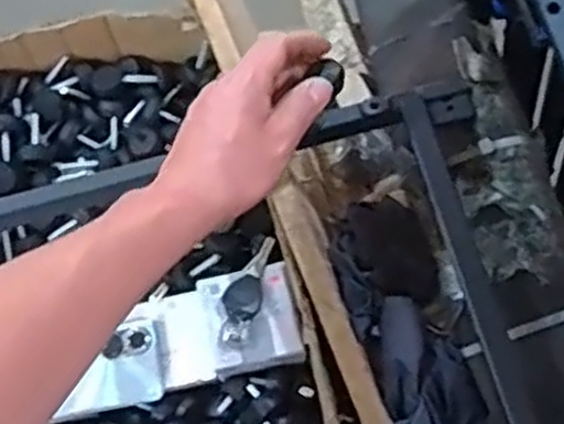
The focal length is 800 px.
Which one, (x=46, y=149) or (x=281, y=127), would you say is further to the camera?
(x=46, y=149)

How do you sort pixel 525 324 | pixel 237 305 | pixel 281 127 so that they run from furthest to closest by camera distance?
pixel 237 305 → pixel 525 324 → pixel 281 127

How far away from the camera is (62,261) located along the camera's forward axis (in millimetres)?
448

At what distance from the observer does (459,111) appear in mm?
625

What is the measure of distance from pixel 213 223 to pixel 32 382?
153 millimetres

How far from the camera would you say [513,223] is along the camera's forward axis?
0.62m

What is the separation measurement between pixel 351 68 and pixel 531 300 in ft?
0.89

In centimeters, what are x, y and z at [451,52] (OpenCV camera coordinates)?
(14.6, -13.8, 68.4)

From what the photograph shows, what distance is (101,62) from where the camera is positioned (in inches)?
32.13

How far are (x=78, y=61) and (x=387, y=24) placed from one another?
1.036 ft

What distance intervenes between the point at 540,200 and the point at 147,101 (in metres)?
0.40

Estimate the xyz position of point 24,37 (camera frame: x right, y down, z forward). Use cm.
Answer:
(-24.3, -16.4, 77.1)

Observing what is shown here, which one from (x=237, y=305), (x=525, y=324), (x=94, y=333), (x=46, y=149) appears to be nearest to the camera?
(x=94, y=333)

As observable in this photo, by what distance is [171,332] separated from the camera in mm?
729

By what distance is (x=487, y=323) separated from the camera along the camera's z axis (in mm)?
594

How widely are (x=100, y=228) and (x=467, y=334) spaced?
0.30 metres

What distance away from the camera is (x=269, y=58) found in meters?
0.55

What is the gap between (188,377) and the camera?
2.345ft

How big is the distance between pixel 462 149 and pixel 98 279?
1.088 ft

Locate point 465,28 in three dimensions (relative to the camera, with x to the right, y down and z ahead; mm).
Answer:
(159, -159, 686)

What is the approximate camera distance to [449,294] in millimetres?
613

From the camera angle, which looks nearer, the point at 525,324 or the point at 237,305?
the point at 525,324

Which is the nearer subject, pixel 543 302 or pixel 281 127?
pixel 281 127
